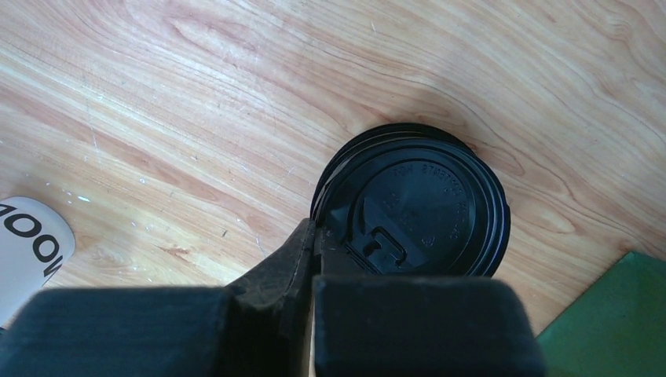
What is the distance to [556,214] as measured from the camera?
19.5 centimetres

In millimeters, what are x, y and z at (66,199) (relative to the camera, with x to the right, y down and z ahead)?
(-191, 10, 242)

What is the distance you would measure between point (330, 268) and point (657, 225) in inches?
8.33

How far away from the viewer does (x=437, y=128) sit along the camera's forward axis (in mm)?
179

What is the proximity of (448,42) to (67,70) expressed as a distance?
8.36 inches

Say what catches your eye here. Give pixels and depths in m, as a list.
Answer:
- top black lid [416,208]: 0.170 m

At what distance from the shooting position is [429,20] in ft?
0.52

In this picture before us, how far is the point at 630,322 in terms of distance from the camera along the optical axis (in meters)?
0.19

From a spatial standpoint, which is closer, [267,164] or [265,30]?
[265,30]

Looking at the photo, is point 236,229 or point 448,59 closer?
point 448,59

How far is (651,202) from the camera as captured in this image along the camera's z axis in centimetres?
18.4

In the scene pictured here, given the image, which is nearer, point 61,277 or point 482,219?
point 482,219

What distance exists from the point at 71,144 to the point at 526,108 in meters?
0.27

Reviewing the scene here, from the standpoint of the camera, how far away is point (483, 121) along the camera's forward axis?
0.18m

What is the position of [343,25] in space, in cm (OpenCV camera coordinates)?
(0.7, -7.8, 16.4)

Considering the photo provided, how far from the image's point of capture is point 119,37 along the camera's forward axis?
0.594 feet

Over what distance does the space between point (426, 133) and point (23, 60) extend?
234 mm

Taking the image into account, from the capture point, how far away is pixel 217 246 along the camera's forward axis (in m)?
0.24
